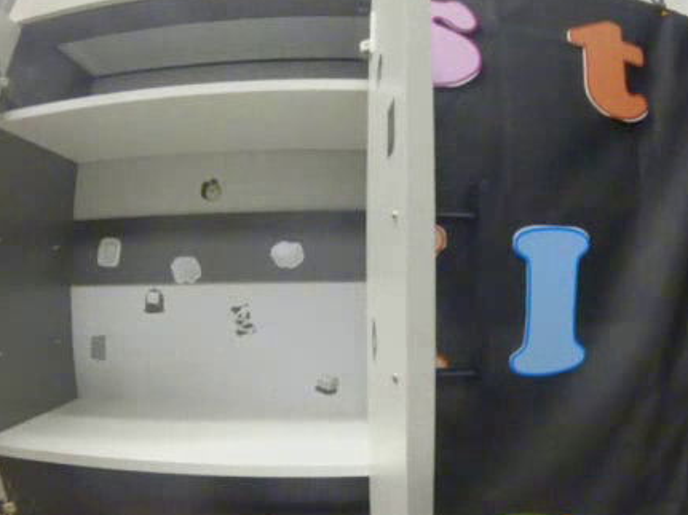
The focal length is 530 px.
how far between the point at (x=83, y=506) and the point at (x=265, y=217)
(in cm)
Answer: Estimated: 63.8 cm.
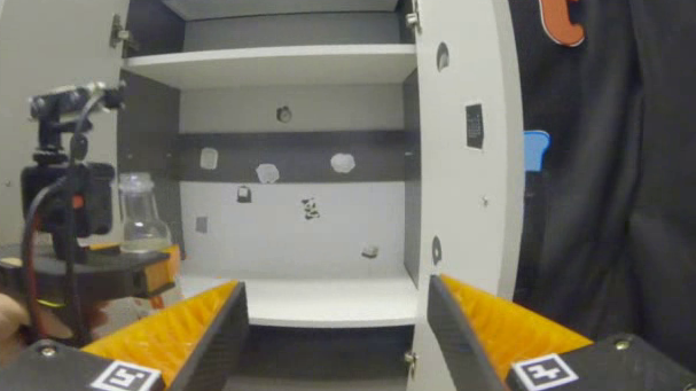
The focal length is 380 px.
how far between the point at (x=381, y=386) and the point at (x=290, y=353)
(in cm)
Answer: Estimated: 24.2 cm.
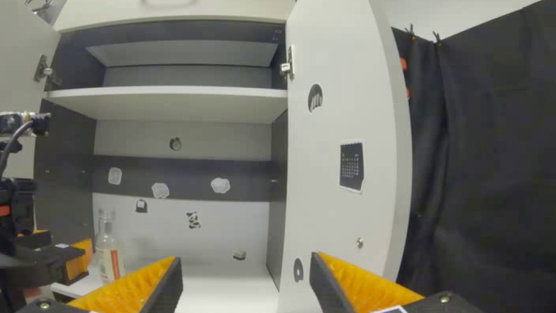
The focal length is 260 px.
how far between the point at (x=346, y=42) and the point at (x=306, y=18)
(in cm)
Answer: Estimated: 14.8 cm.
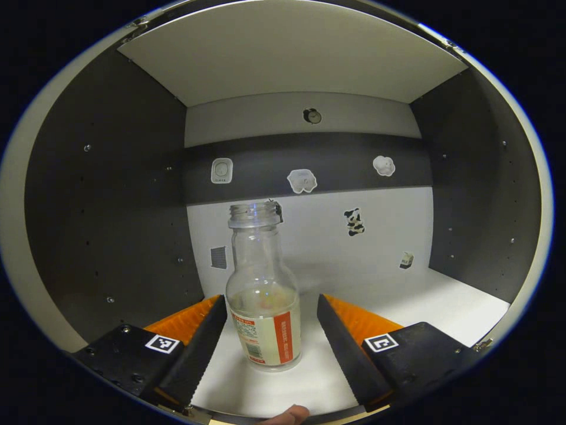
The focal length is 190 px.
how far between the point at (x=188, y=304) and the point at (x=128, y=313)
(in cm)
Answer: Estimated: 13.9 cm.
